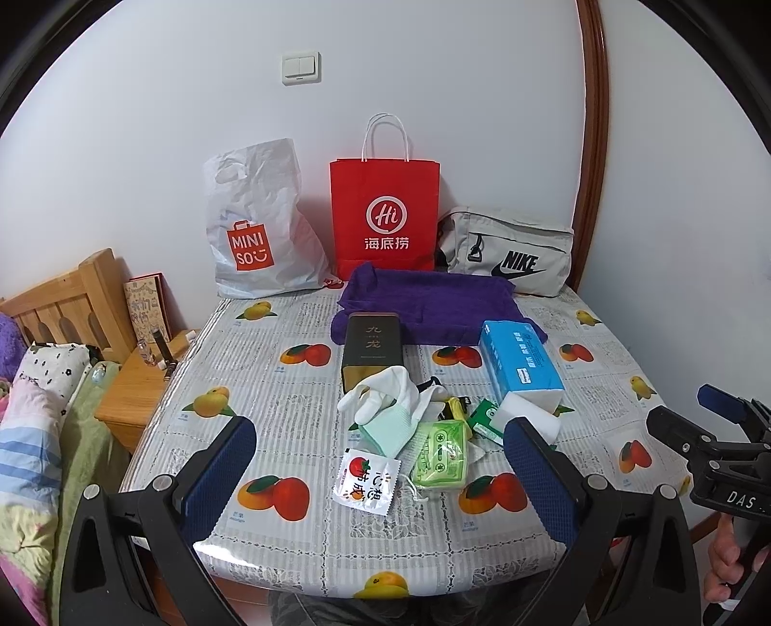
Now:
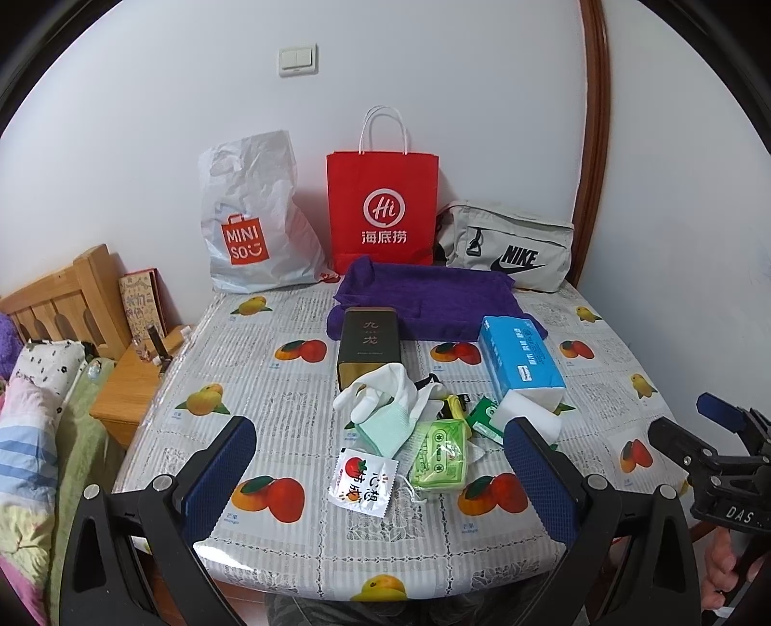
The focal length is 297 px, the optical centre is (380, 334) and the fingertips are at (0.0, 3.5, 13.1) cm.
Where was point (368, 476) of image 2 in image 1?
[372, 475]
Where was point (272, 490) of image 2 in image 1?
[277, 490]
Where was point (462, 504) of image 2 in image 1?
[463, 503]
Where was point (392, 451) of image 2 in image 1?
[395, 452]
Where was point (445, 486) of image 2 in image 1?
[446, 485]
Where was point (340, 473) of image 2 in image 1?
[344, 473]
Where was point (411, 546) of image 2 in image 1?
[413, 543]
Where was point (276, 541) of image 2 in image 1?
[281, 539]
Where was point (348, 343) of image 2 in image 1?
[351, 347]
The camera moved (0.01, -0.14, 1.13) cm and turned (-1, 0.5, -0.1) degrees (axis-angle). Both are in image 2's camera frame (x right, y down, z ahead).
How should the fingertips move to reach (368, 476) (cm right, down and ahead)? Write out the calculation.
In image 1: (372, 475)
Lens distortion: small
Corrected for the turn = (372, 475) rotated by (1, -0.5, 0.1) degrees = (369, 469)
Shift in y = 469 − 476 = -7 px, too small to triangulate
Depth ≈ 27.8 cm
Right of the camera ≈ -1.2 cm
Down from the camera ≈ 14.5 cm
From the fingertips = (right, down, depth) − fingertips = (-1.2, 14.5, 27.8) − (0.0, 3.5, 13.1) = (-1.2, 11.0, 14.7) cm
Would closing now pinch that exact spot? no
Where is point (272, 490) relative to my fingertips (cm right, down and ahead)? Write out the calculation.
In image 1: (277, 490)
Lens distortion: too large to triangulate
Depth ≈ 27.4 cm
Right of the camera ≈ -11.8 cm
Down from the camera ≈ 16.9 cm
From the fingertips = (right, down, depth) − fingertips = (-11.8, 16.9, 27.4) − (0.0, 3.5, 13.1) = (-11.8, 13.4, 14.3) cm
Would closing now pinch that exact spot? no
